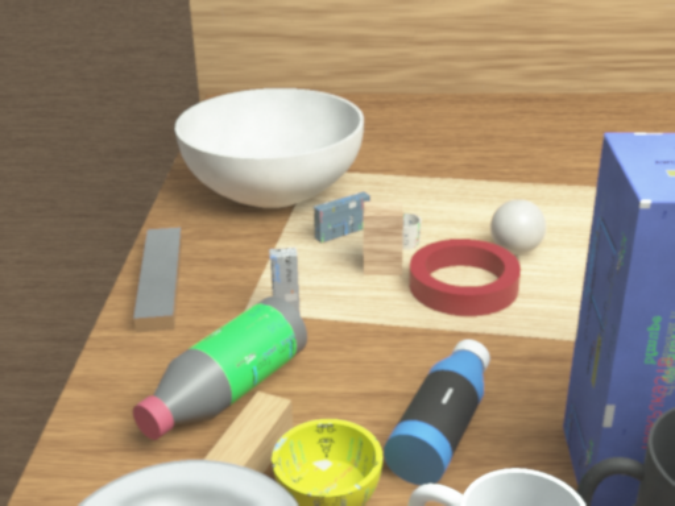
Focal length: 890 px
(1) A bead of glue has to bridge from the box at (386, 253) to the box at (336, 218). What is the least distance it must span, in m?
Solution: 0.054 m
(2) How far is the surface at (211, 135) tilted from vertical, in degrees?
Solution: 26°
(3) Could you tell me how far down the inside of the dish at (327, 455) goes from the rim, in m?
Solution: 0.030 m
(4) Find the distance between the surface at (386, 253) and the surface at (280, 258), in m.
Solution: 0.131 m
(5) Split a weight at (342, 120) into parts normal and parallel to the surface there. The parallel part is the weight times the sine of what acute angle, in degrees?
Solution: 77°
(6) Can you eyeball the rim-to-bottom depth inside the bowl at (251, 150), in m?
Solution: 0.084 m
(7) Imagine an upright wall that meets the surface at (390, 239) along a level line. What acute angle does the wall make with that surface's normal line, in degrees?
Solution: 90°
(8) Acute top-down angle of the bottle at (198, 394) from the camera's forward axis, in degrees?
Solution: 38°
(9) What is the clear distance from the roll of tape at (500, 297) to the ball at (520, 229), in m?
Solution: 0.010 m
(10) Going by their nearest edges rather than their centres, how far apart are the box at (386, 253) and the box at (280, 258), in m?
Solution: 0.087 m
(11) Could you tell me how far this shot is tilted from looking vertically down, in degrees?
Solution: 60°
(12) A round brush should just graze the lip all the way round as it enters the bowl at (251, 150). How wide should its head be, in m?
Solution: 0.205 m
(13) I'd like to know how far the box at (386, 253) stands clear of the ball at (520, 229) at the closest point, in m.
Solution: 0.092 m
